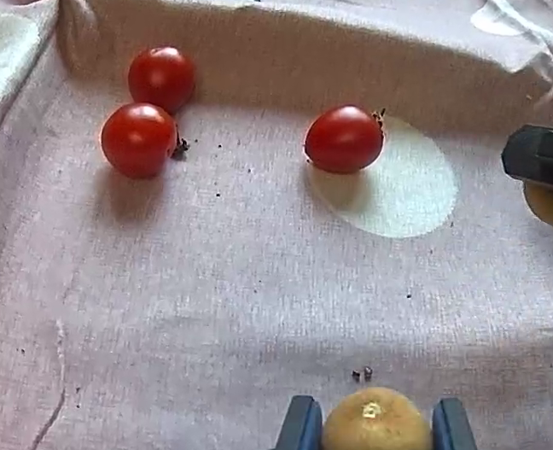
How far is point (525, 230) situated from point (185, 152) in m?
0.146

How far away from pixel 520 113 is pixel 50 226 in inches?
8.69

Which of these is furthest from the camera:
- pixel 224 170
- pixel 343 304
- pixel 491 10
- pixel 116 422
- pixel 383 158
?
pixel 491 10

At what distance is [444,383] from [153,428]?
94mm

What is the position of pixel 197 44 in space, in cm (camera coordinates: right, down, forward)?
(-3.7, -7.9, 22.0)

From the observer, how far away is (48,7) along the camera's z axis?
0.198 m

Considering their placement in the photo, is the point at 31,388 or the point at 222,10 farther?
the point at 222,10

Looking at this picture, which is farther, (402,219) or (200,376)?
(402,219)

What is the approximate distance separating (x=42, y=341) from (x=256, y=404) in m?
0.069

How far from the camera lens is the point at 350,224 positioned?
197 mm

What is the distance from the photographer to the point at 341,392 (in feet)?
0.505

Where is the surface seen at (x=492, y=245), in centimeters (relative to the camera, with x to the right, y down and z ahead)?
(8.9, 0.8, 20.3)

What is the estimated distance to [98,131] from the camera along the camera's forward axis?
0.203 meters

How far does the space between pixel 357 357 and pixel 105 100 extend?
14.7 centimetres

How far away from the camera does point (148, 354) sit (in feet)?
0.498

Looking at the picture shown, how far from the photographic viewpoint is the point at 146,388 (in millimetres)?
145

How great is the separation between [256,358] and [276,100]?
121mm

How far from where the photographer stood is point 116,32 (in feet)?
0.702

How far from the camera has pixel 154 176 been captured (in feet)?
0.636

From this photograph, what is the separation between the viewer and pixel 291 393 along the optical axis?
0.152 metres

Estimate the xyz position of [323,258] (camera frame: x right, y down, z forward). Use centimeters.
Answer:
(1.7, 1.2, 18.5)

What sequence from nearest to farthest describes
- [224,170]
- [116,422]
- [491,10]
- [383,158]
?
[116,422] < [224,170] < [383,158] < [491,10]

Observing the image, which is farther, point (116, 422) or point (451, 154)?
point (451, 154)
